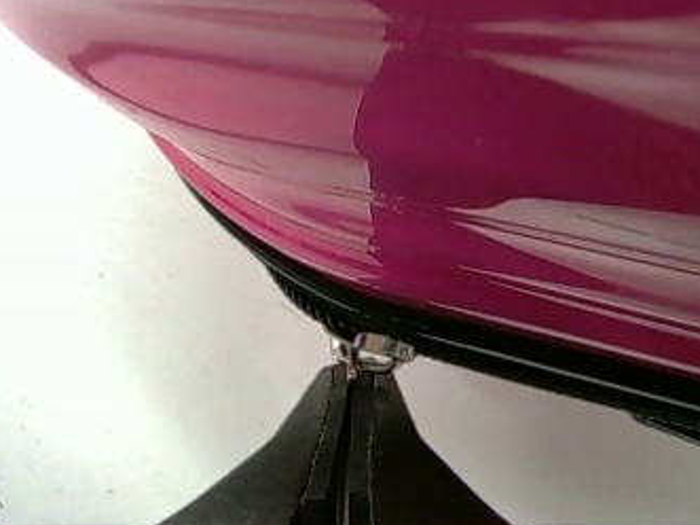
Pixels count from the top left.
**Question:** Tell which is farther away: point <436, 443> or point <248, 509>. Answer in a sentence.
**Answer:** For point <436, 443> versus point <248, 509>, the deeper object is point <436, 443>.

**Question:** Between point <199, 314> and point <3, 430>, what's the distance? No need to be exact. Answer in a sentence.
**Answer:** Taking depth into account, point <199, 314> and point <3, 430> are 8 cm apart.

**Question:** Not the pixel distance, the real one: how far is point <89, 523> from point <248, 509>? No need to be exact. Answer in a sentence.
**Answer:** The distance separating point <89, 523> and point <248, 509> is roughly 20 cm.

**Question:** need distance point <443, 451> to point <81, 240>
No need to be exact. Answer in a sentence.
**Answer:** Taking depth into account, point <443, 451> and point <81, 240> are 14 cm apart.

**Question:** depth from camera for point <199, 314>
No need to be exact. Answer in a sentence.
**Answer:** Point <199, 314> lies at roughly 27 cm from the camera.

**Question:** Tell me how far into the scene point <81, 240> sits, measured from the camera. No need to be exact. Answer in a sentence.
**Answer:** Point <81, 240> appears at a camera distance of 29 cm.

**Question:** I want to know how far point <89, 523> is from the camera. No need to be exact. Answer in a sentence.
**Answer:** In camera coordinates, point <89, 523> has a depth of 26 cm.

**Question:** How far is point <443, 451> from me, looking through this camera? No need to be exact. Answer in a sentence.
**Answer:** The distance between the lens and point <443, 451> is 23 cm.

